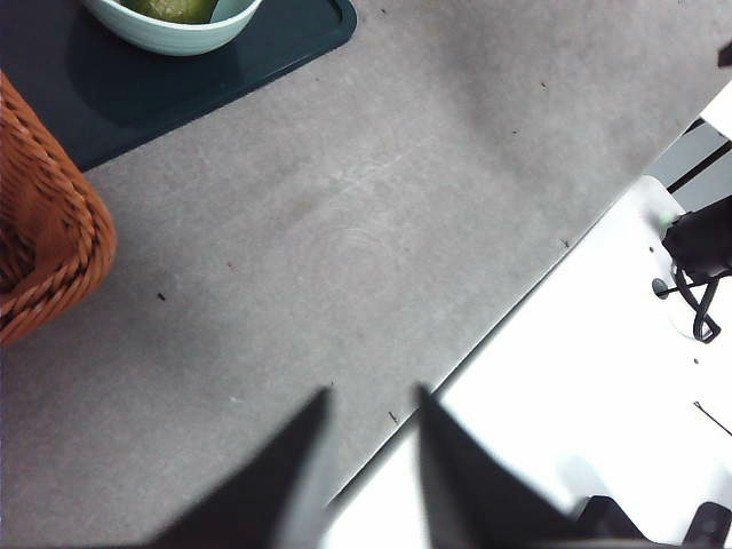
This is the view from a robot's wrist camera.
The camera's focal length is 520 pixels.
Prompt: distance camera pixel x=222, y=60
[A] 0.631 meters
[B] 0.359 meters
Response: B

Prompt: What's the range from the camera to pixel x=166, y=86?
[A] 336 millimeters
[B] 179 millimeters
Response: A

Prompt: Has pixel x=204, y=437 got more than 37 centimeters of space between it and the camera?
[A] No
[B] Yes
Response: A

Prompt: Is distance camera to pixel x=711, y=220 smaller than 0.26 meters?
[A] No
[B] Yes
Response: A

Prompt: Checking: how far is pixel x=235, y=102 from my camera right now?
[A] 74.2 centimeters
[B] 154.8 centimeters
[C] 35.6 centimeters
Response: C

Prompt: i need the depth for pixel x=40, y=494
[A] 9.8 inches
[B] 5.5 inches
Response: A

